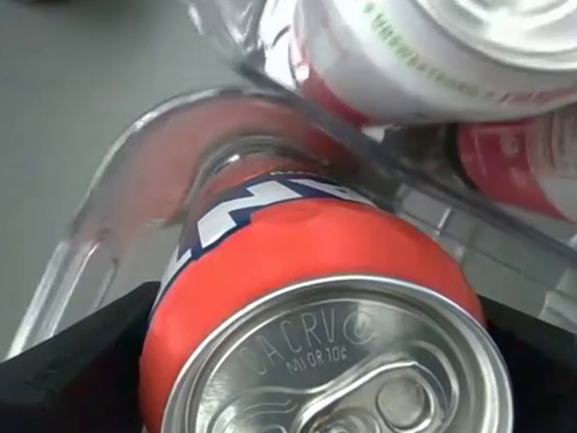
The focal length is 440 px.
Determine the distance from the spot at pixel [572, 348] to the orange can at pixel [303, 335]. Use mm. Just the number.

44

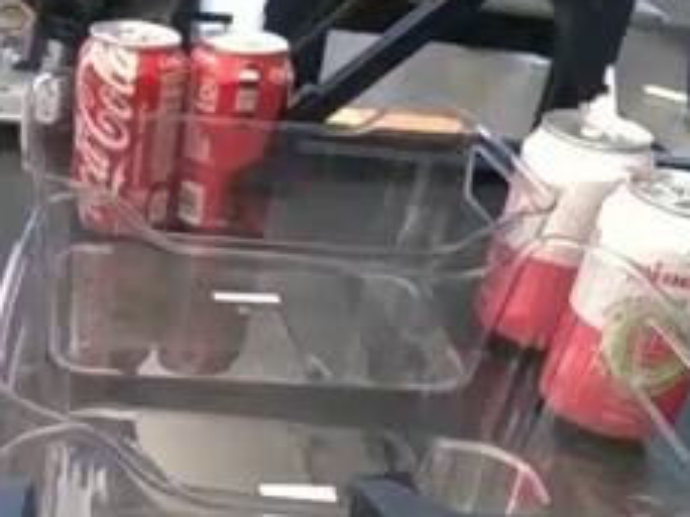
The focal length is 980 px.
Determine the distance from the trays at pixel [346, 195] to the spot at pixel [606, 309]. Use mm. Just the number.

220

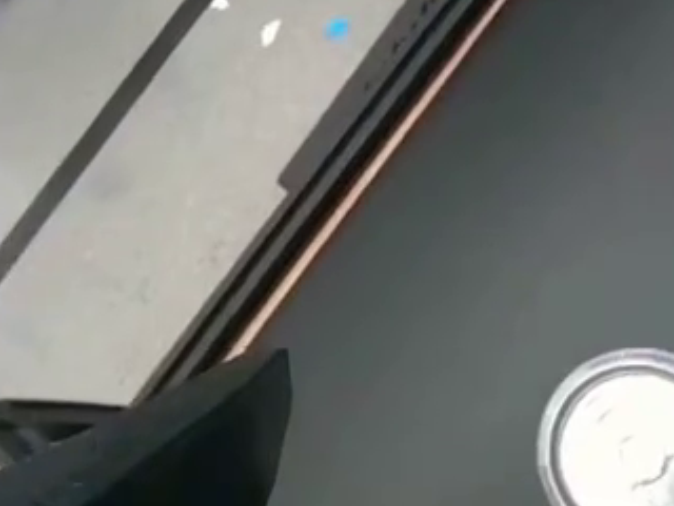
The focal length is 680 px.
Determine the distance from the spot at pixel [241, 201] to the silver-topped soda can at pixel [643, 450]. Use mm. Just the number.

1298

